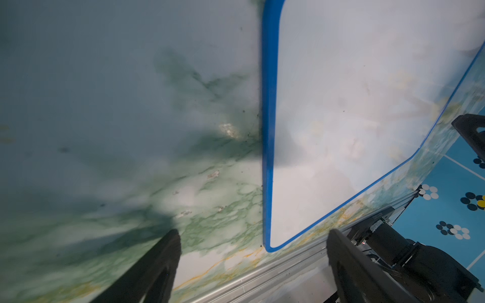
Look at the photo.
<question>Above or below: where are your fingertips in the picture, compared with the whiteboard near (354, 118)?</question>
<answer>below</answer>
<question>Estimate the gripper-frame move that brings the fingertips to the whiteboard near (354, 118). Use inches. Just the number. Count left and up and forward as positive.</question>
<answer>(-3.3, 1.7, 2.7)</answer>
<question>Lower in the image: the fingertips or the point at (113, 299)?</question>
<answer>the point at (113, 299)</answer>
